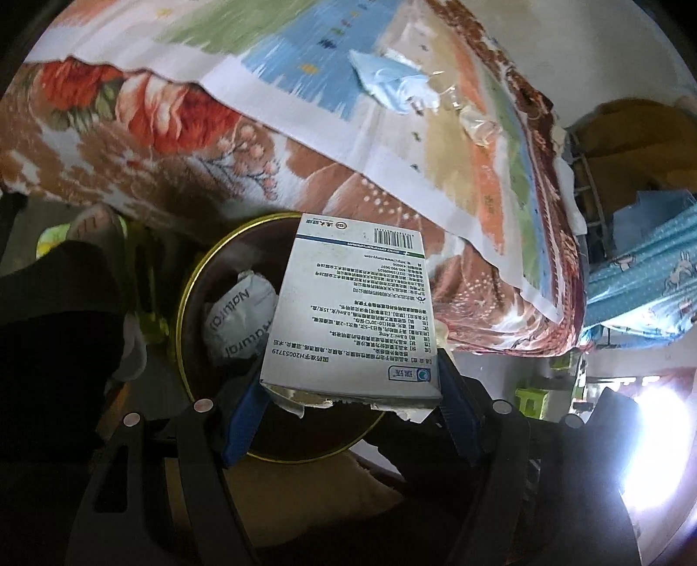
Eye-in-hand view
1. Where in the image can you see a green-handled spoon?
Not in the image
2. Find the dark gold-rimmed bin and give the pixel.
(185, 304)
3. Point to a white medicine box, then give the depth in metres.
(353, 304), 0.114 m
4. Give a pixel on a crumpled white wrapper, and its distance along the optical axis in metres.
(237, 317), 0.371 m
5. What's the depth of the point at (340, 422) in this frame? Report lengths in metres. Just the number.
0.284
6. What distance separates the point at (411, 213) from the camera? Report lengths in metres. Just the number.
0.258
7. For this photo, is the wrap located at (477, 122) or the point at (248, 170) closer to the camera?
point at (248, 170)
